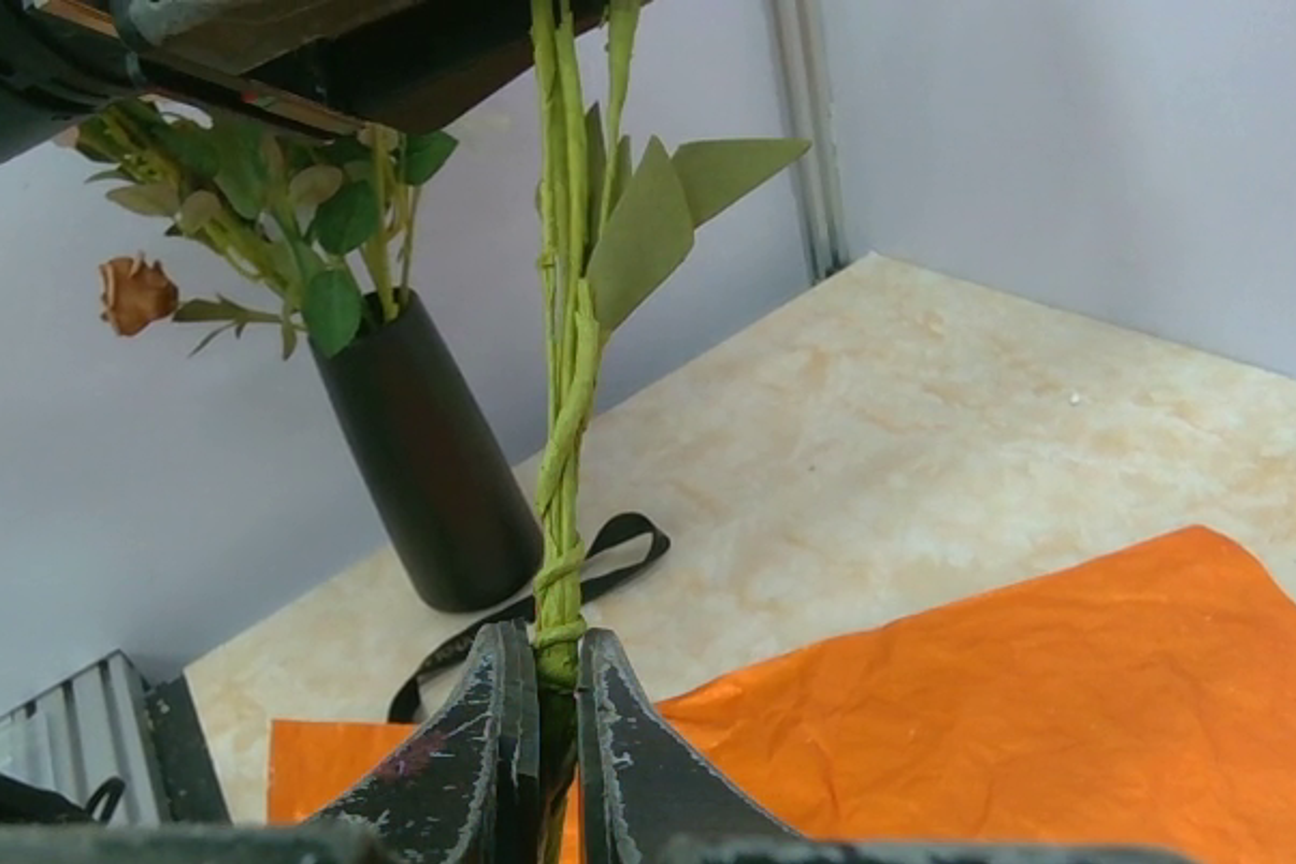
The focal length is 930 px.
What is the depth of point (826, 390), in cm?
73.3
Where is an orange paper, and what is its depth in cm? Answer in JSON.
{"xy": [1118, 703], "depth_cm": 46.0}
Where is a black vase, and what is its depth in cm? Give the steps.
Position in the image: (411, 418)
Edges: (369, 491), (491, 432)
Span in pixels = √((491 - 369)² + (491 - 432)²) = 136 px
Physical span ≈ 8.7 cm
Depth = focal length × physical span / span in pixels = 930 × 8.7 / 136 = 59.5 cm
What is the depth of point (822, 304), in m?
0.832
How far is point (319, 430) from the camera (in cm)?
73.9
